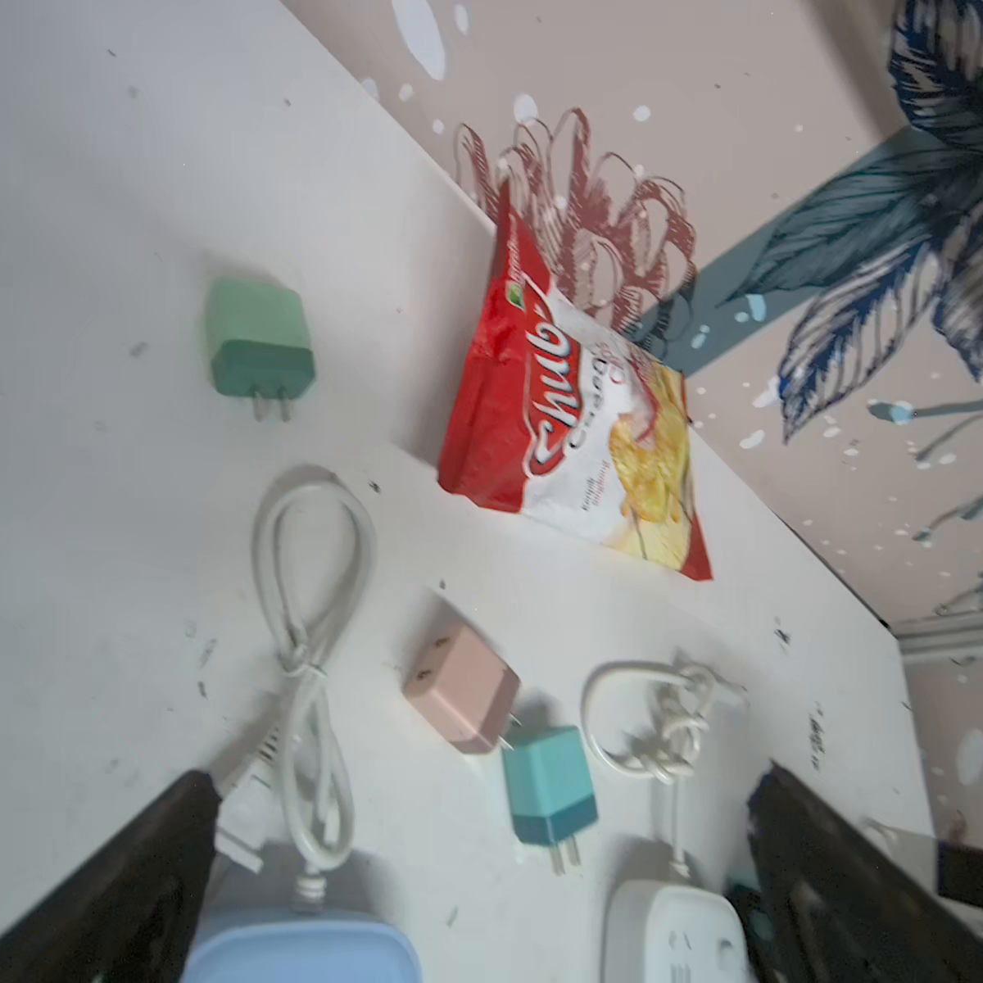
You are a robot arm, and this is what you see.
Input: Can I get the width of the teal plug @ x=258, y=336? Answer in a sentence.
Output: The width across the teal plug @ x=258, y=336 works out to 43 mm.
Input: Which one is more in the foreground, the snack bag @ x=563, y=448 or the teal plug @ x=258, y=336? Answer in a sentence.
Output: When the snack bag @ x=563, y=448 and the teal plug @ x=258, y=336 are compared by distance to the camera, the closer is the teal plug.
